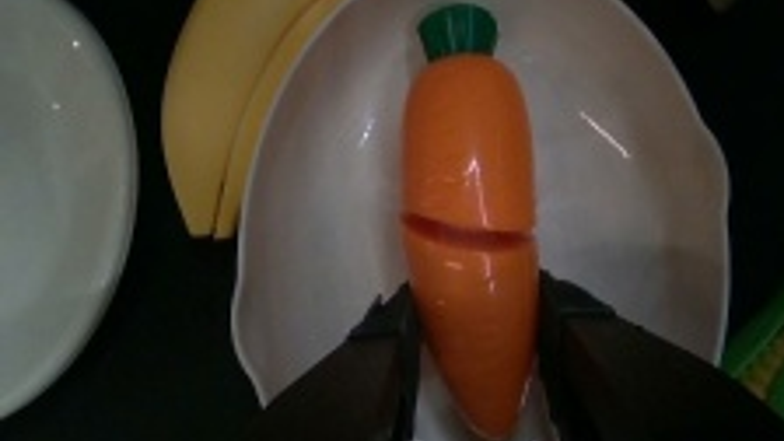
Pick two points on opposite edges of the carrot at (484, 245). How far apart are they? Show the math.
Physical size ≈ 3.0 cm
Endpoints: (409, 249), (534, 244)
Size in the image = √((534 − 409)² + (249 − 244)²) = 125 px
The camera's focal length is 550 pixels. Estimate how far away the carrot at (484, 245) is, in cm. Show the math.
Depth = focal length × physical size / size in the image = 550 × 3.0 / 125 = 13.2 cm
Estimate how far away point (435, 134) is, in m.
0.132
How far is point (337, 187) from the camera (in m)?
0.151
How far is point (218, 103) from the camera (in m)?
0.143
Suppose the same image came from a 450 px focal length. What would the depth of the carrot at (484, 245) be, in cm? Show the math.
Depth = focal length × physical size / size in the image = 450 × 3.0 / 125 = 10.8 cm
